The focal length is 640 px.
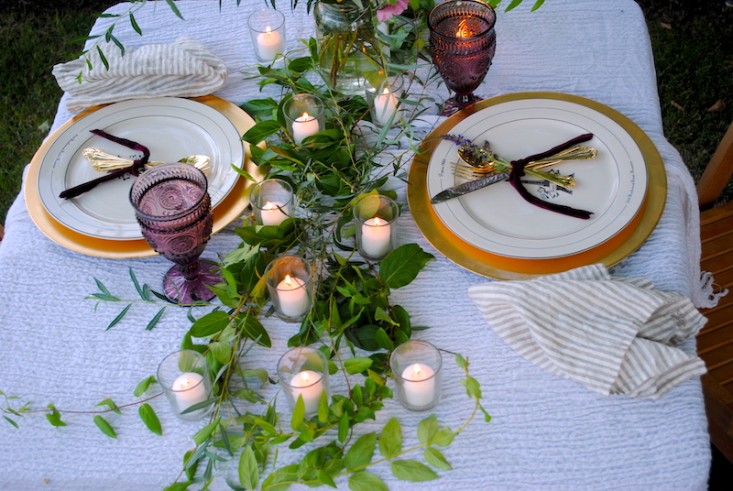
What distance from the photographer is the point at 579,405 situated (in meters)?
0.69

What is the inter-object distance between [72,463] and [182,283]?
25 cm

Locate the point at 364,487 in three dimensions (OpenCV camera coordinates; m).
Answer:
(0.00, 0.23, 0.61)

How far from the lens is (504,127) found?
0.93 m

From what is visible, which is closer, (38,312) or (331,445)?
(331,445)

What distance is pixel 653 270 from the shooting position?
0.79 metres

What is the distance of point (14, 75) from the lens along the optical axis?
7.61 ft

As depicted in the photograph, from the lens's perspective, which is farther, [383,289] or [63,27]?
[63,27]

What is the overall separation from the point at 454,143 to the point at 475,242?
0.18 meters

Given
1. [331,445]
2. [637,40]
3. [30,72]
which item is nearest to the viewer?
[331,445]

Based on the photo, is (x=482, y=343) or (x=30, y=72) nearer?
(x=482, y=343)

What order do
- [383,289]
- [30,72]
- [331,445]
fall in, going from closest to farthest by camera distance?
[331,445], [383,289], [30,72]

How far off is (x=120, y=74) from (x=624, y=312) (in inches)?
31.9

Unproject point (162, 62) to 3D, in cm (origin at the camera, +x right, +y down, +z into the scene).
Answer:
(-32, -29, 101)

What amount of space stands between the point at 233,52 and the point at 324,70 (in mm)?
242

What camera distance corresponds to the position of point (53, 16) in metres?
2.49

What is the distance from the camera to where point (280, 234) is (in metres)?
0.80

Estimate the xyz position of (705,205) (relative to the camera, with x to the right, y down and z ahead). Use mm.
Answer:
(719, -84, 1360)

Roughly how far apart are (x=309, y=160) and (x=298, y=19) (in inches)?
17.1

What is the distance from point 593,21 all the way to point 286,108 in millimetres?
586

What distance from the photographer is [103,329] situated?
791mm

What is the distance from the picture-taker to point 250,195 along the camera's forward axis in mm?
835

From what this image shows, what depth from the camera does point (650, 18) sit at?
2.33 m
